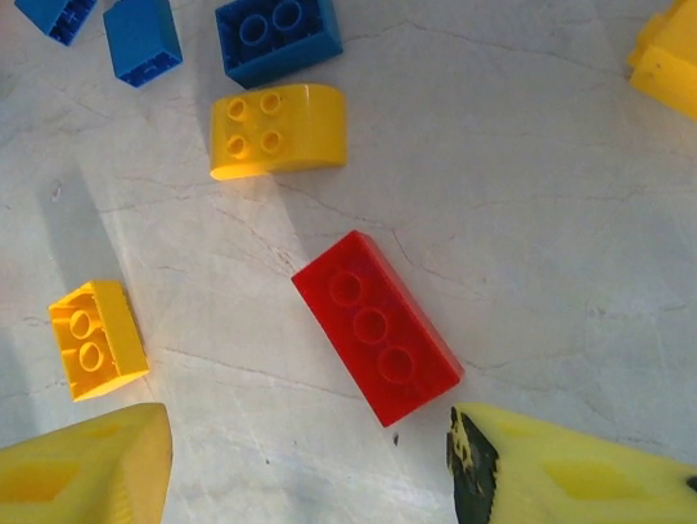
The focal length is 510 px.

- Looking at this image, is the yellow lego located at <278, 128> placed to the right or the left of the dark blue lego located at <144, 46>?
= right
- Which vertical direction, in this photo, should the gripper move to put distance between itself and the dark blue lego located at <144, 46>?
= down
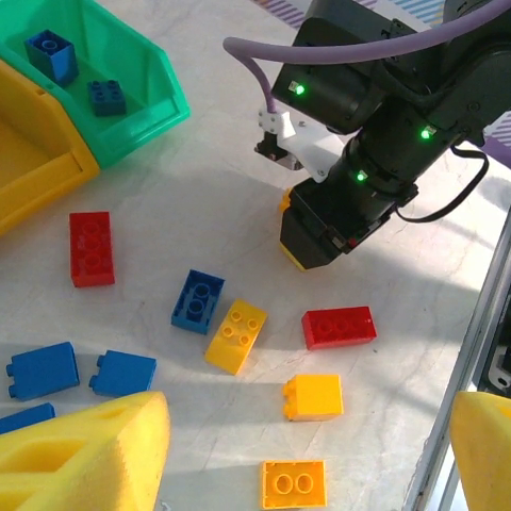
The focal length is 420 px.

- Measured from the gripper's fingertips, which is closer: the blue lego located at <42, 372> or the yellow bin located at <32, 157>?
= blue lego
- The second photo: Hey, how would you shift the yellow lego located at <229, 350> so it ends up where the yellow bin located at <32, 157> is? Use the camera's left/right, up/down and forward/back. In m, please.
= 0.200 left, 0.174 up, 0.050 forward
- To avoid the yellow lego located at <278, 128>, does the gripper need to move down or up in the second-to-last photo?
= down
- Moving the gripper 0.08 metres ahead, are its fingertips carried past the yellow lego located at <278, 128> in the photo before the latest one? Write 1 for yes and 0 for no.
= 0
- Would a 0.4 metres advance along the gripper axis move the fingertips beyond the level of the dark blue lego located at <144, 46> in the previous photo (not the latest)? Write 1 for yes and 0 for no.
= 1
